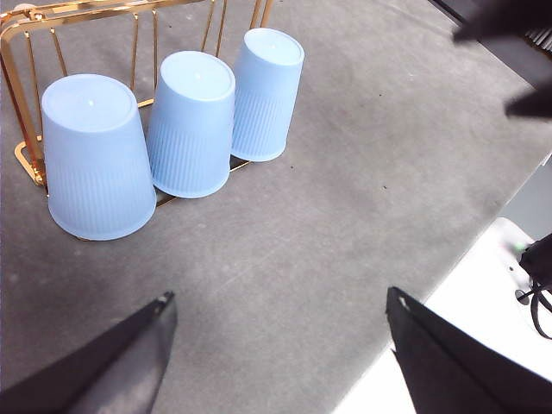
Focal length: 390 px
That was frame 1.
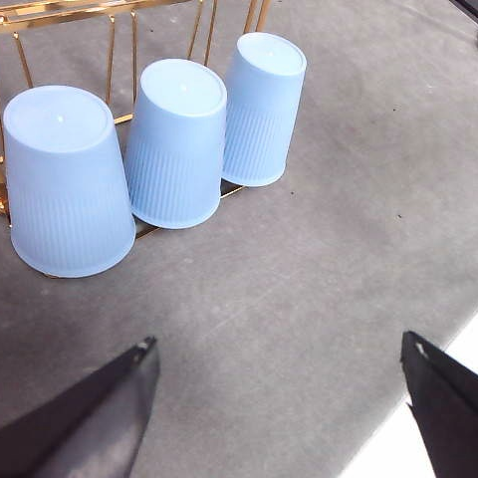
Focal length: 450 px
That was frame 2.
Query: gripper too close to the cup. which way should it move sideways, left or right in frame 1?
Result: right
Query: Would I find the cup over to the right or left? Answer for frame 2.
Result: left
